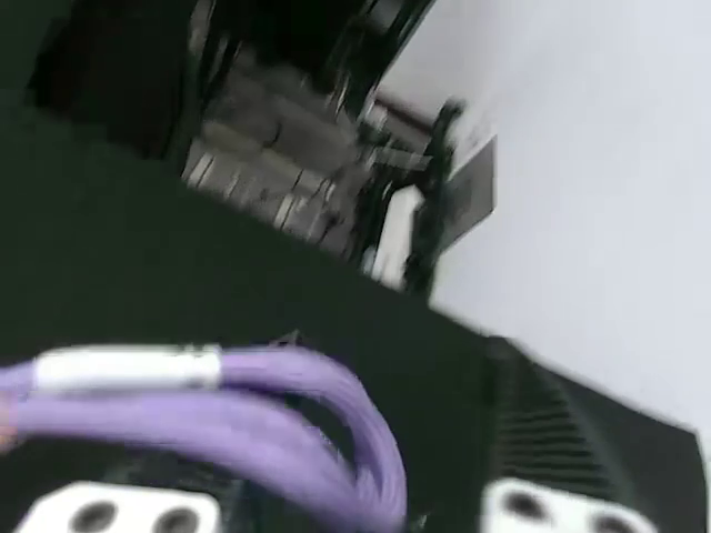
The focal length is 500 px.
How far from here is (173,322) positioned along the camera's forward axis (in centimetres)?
33.4

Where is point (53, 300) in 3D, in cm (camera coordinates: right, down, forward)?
(-18.2, 2.5, 31.2)

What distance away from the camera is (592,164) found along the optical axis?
2.865 ft

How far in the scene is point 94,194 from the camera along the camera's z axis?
0.355m

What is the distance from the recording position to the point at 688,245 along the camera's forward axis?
2.120ft

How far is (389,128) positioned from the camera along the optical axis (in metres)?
1.689

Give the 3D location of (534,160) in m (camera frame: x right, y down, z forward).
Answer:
(0.385, -0.207, 1.049)

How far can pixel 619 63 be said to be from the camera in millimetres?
911

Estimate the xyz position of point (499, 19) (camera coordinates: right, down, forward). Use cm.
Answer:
(43.4, -69.9, 146.7)

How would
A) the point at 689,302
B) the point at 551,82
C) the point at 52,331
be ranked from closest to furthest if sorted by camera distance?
the point at 52,331 → the point at 689,302 → the point at 551,82

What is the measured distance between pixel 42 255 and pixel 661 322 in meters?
0.679

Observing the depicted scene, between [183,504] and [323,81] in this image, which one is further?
[323,81]

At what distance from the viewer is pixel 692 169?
0.682m

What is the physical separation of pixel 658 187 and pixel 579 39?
1.627ft

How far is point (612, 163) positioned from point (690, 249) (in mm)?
238

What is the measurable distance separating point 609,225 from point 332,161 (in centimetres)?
104.3

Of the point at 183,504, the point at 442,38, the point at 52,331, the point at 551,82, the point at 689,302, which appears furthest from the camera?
the point at 442,38

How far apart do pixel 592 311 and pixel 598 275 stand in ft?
0.191

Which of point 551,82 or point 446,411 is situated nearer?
point 446,411

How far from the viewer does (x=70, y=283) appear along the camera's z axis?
320mm

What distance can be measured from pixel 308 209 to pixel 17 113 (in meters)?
1.275

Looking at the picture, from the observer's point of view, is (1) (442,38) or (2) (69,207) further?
(1) (442,38)

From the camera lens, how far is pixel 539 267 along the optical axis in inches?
35.81
